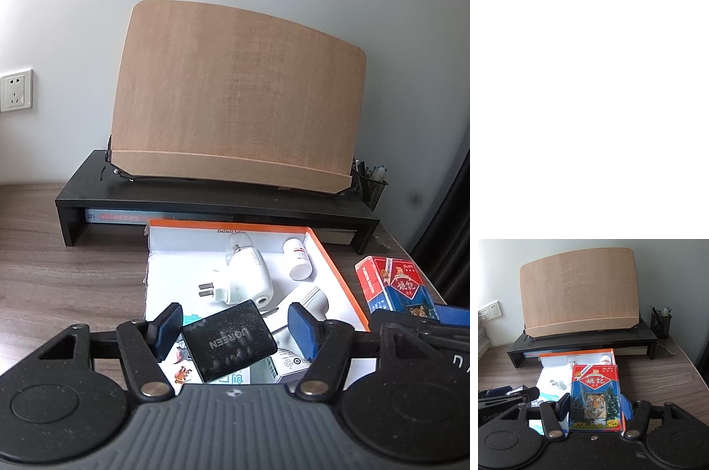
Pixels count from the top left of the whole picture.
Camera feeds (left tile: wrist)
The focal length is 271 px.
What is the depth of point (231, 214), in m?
0.365
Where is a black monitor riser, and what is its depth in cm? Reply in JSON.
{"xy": [215, 203], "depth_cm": 34.4}
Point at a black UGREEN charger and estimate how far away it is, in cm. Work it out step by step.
Position in the image: (230, 340)
Edges: (191, 356), (266, 325)
Apparent size = √((266 - 191)² + (356 - 325)²) = 81 px
Real size ≈ 3.8 cm
Distance = focal length · real size / apparent size = 271 · 3.8 / 81 = 12.7 cm
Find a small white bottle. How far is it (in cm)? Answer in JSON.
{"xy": [297, 259], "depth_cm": 35.1}
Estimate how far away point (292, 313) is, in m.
0.135
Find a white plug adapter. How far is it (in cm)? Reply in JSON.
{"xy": [245, 275], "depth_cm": 28.5}
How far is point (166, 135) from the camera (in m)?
0.347
